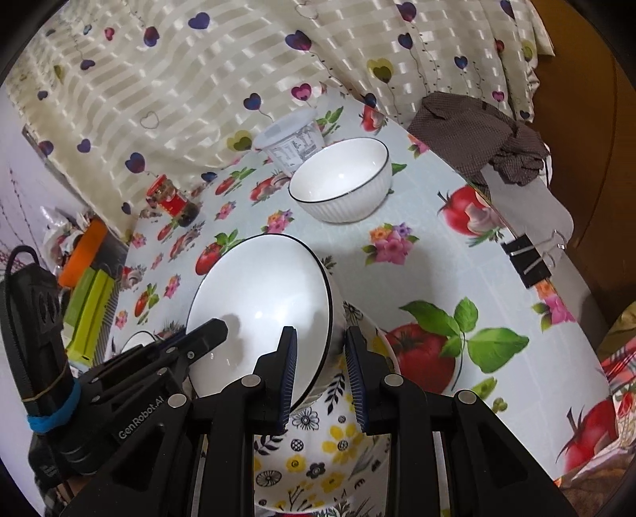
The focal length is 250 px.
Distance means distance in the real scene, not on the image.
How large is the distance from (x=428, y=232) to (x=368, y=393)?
0.20 meters

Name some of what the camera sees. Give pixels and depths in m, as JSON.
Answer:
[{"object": "floral plate", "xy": [318, 457], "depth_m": 0.148}]

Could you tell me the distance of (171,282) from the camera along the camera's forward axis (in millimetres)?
420

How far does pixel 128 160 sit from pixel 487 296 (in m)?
0.79

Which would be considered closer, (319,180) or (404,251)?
(404,251)

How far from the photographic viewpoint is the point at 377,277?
227 mm

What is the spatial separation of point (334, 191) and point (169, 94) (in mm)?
518

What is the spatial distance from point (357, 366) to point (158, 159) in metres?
0.70

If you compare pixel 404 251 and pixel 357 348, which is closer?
pixel 357 348

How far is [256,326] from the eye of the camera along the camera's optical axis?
0.17 metres

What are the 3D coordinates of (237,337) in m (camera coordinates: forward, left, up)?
(0.167, 0.058, -0.049)

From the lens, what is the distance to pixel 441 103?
18.34 inches

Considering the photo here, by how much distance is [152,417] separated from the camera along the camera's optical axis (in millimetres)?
53

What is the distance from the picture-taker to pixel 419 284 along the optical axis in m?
0.20

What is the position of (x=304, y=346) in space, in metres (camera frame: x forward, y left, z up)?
(0.142, 0.008, -0.046)

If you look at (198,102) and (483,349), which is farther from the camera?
(198,102)

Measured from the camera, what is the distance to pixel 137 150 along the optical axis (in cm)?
46.2

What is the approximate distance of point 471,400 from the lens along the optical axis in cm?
6.0
